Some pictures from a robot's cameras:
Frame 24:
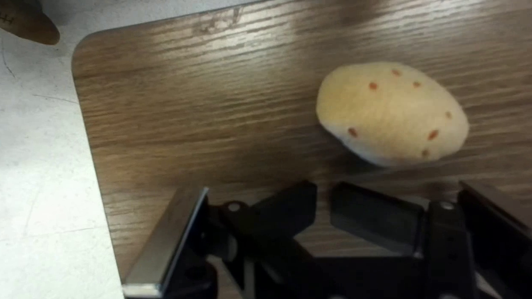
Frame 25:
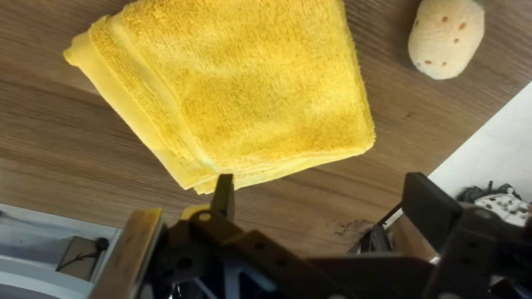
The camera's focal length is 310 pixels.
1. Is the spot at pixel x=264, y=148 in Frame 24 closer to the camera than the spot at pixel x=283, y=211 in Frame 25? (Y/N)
Y
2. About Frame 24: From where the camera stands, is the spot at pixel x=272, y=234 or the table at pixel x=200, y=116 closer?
spot at pixel x=272, y=234
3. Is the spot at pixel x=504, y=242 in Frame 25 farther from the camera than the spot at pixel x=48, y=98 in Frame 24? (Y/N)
N
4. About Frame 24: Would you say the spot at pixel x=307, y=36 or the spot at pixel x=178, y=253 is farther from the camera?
spot at pixel x=307, y=36
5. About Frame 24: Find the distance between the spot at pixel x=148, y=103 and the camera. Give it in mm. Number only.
145
